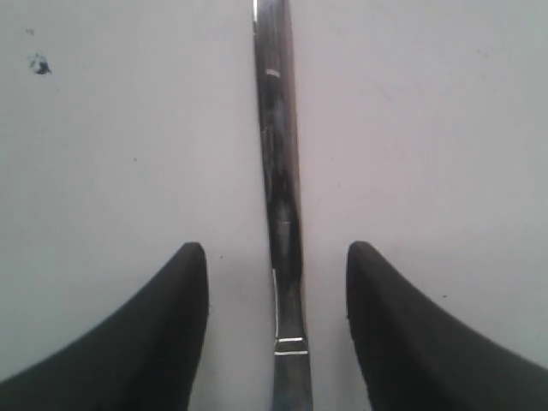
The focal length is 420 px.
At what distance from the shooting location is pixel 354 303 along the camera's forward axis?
99 mm

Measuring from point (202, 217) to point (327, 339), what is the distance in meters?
0.061

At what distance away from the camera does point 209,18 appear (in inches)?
5.29

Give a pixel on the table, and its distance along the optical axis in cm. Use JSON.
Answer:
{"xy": [104, 154], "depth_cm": 13.8}

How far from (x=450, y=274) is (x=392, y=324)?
0.079 m

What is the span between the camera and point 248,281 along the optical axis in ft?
0.477

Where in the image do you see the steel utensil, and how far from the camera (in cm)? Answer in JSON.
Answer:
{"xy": [278, 154], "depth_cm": 13.7}

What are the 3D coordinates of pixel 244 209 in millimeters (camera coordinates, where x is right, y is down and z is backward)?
(-10, 8, -142)

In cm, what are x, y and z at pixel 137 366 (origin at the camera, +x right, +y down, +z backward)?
(-2.2, 2.9, -6.8)

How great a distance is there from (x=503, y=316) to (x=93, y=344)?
0.139 metres

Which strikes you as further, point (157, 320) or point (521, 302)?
point (521, 302)

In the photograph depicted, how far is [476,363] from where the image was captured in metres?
0.068

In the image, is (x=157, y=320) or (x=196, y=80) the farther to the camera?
(x=196, y=80)

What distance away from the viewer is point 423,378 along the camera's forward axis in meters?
0.067

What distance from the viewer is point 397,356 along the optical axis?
78 millimetres

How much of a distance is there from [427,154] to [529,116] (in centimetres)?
3.7

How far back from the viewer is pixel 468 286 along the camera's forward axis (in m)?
0.150

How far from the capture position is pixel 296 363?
0.482ft
